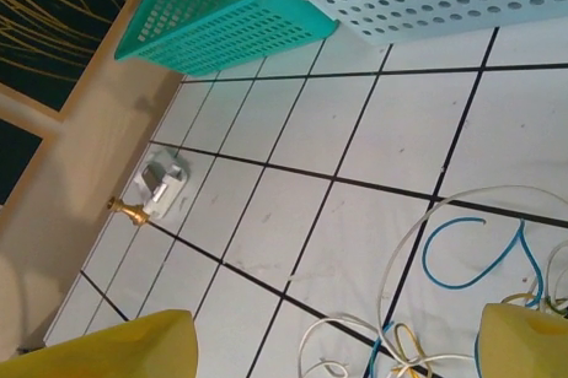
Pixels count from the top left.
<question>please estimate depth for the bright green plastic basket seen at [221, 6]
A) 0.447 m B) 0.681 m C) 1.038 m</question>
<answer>A)</answer>
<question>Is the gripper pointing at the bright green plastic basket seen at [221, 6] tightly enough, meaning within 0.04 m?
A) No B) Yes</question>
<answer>A)</answer>
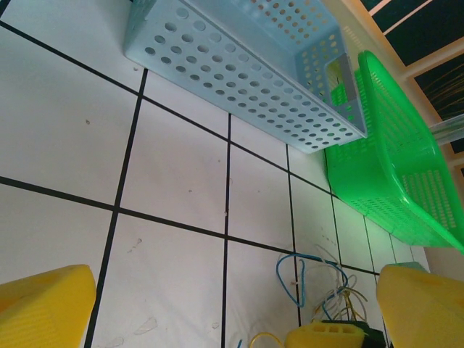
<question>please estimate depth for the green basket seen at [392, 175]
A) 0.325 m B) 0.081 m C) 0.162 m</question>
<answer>A)</answer>
